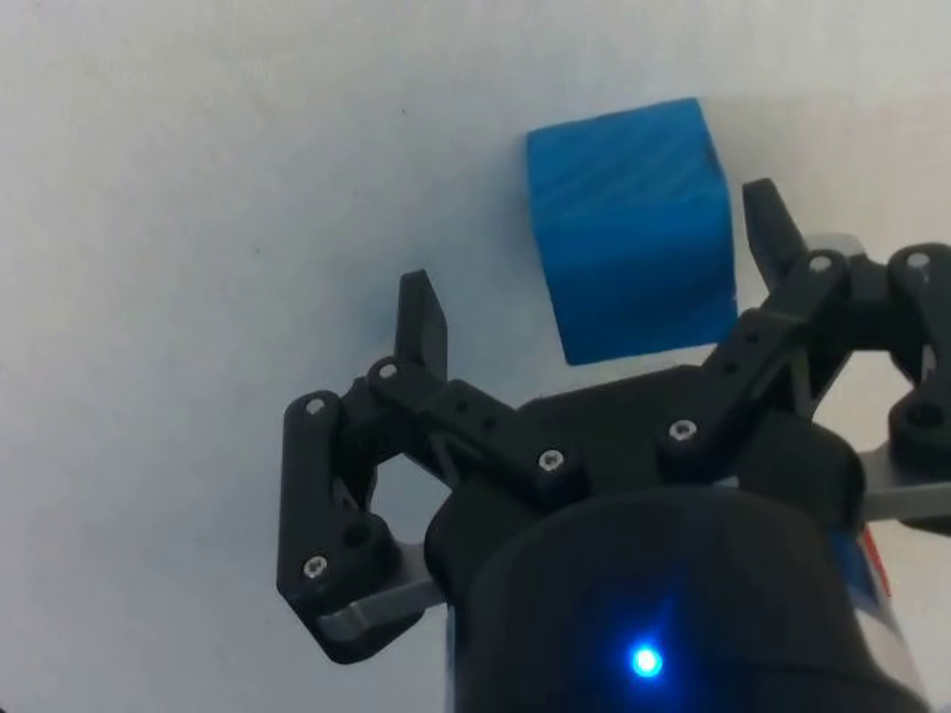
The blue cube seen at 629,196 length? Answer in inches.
about 2.7 in
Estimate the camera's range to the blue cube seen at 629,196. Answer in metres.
about 0.226 m
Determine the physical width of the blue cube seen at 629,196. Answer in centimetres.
about 4.7 cm
